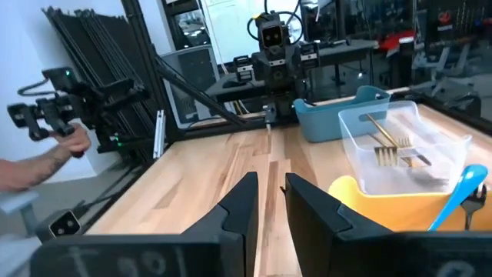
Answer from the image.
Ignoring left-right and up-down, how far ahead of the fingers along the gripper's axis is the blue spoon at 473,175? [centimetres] 13.6 cm
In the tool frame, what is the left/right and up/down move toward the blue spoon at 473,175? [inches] Right: 8.9 in; down: 2.9 in
